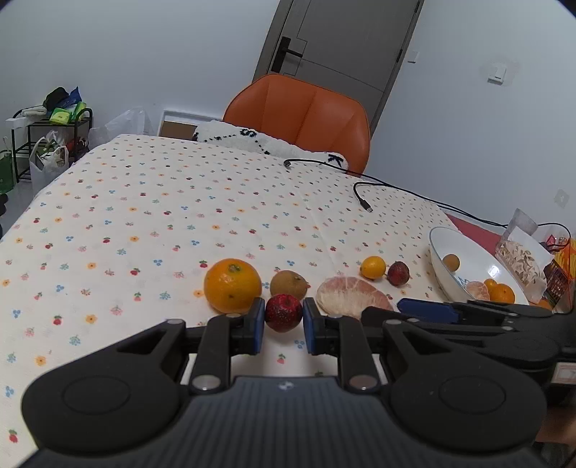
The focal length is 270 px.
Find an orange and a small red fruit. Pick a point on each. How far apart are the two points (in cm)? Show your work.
Orange: pixel (233, 283), depth ≈ 16.5 cm
Small red fruit: pixel (283, 315), depth ≈ 14.0 cm
Offset in the image plane ≈ 3.4 cm
Depth offset = 16.5 − 14.0 = 2.5 cm
Straight-line distance = √(offset in the image plane² + depth offset²) = √(3.4² + 2.5²) = 4.2 cm
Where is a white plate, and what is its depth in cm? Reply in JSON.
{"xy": [478, 265], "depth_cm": 35.4}
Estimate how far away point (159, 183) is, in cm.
29.1
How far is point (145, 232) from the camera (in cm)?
21.9
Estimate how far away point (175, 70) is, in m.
1.263
